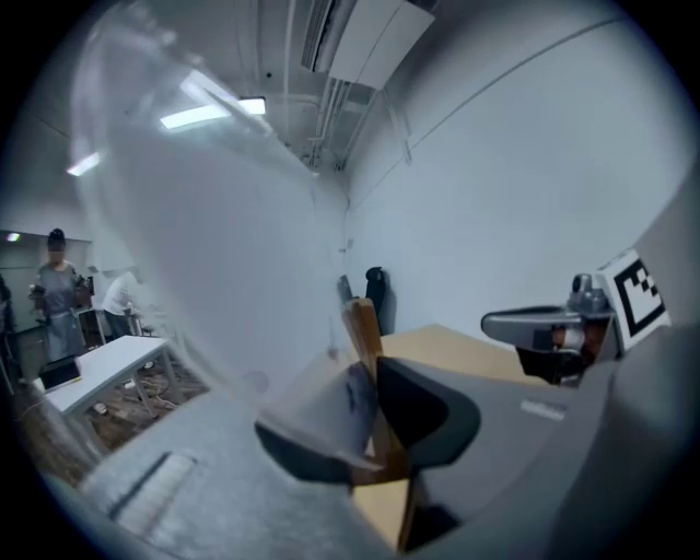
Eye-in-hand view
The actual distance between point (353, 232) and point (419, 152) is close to 4.9 feet.
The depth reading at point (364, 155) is 6.1 feet.
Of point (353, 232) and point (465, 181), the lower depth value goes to point (465, 181).
